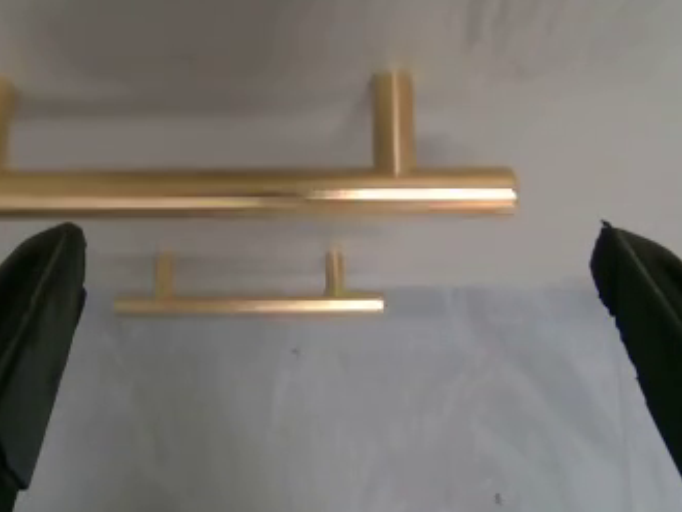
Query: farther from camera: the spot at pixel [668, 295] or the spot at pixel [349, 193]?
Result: It would be the spot at pixel [349, 193].
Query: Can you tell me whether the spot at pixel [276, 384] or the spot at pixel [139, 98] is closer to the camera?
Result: The spot at pixel [139, 98] is nearer.
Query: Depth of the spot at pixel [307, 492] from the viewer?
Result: The camera is 54.7 centimeters from the spot at pixel [307, 492].
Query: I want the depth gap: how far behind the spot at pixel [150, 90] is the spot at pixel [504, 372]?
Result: About 36.9 centimeters further away.
